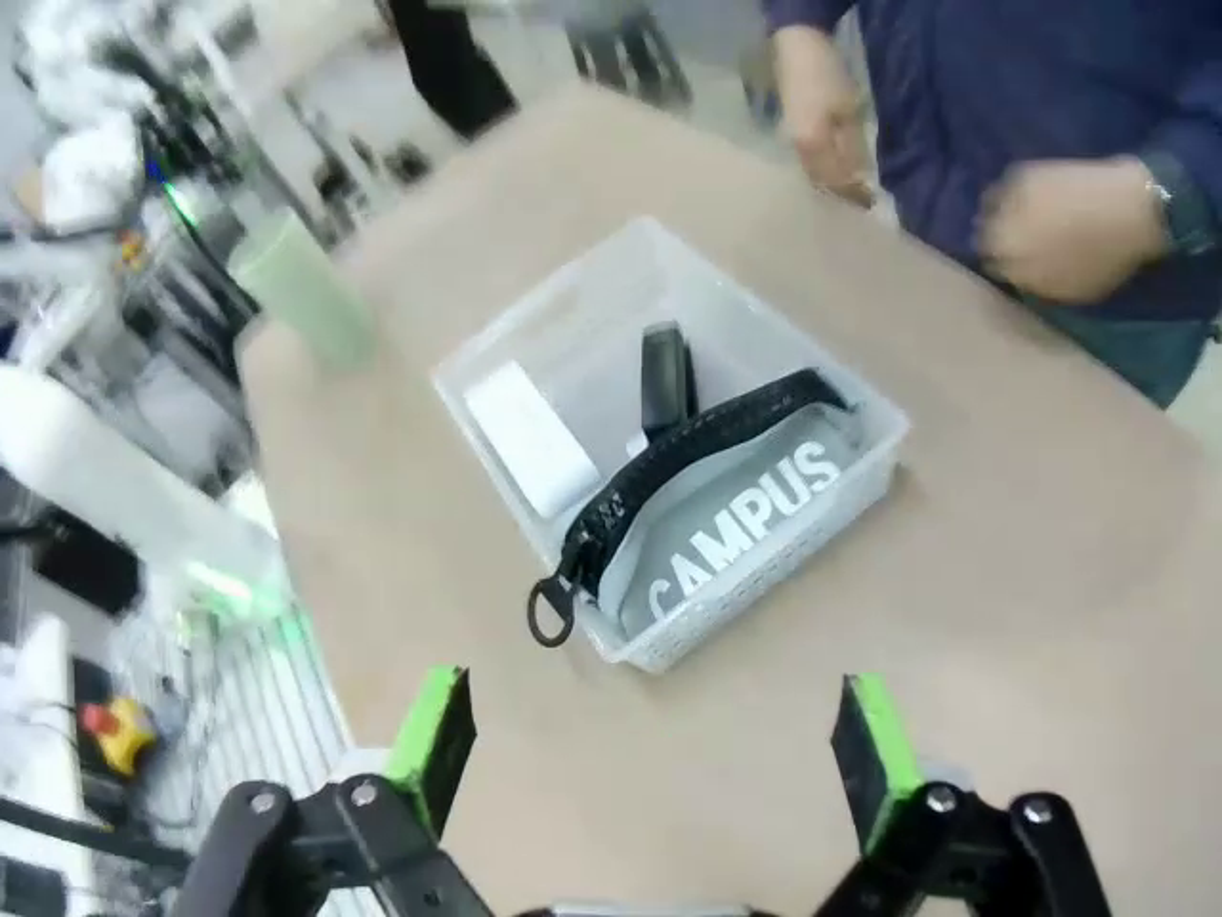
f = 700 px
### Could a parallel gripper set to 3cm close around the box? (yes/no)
No.

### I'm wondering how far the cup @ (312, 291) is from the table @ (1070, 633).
70.4cm.

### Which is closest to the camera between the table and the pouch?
The table.

